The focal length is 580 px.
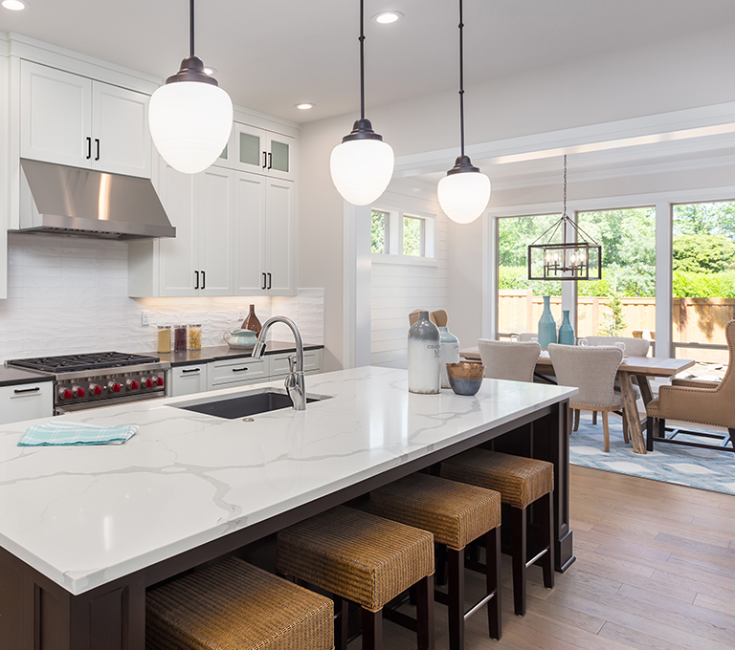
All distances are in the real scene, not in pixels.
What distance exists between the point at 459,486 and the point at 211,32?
2852mm

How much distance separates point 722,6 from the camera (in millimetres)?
2975

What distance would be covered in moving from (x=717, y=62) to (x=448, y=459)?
8.85 feet

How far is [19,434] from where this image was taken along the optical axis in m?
1.83

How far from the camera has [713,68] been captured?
10.6 feet

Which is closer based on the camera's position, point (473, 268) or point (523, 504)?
point (523, 504)

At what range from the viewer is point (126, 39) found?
134 inches

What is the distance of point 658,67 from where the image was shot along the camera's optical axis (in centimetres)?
340

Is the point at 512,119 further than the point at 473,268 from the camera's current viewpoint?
No

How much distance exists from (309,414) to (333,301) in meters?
2.83

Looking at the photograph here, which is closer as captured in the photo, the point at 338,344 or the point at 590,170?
the point at 338,344

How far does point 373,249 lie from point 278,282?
5.94 ft

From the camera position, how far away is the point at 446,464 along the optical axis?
2.43 m

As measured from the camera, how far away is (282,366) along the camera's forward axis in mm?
4664

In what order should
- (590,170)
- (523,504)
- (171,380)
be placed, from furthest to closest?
(590,170), (171,380), (523,504)

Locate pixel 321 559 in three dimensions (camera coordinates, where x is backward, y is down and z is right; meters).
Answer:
(-1.62, 0.66, -0.13)

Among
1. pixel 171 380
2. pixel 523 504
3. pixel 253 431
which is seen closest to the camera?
pixel 253 431

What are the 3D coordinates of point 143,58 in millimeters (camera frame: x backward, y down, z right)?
(-3701, -1706, -1436)

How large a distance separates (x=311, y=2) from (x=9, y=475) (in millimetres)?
2631

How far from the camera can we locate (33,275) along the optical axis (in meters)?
3.74

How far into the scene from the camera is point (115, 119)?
3818mm

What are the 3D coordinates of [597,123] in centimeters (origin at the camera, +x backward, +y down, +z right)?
(-361, -126, 143)

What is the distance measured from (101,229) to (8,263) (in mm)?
671
